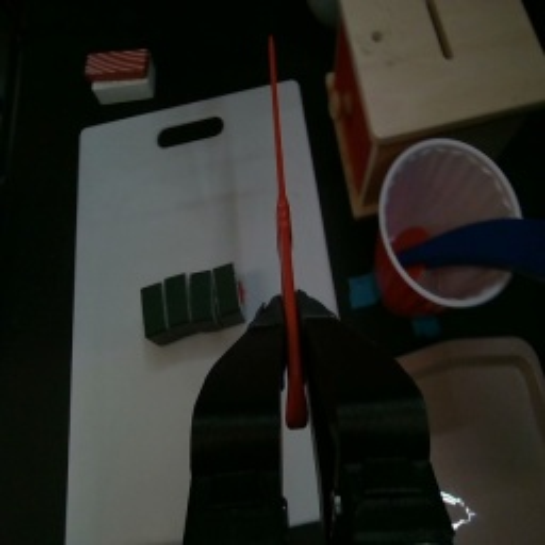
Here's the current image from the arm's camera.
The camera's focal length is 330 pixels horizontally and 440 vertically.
Measured point to point, the white board near (x=128, y=235) and the dark green sushi roll near (x=192, y=303) are 12.4 centimetres apart.
Measured point to point, the surface at (x=469, y=32) and the surface at (x=158, y=211) are 33.1 centimetres apart.
Measured point to point, the surface at (x=288, y=94) and the surface at (x=448, y=92) are 19.9 centimetres apart.
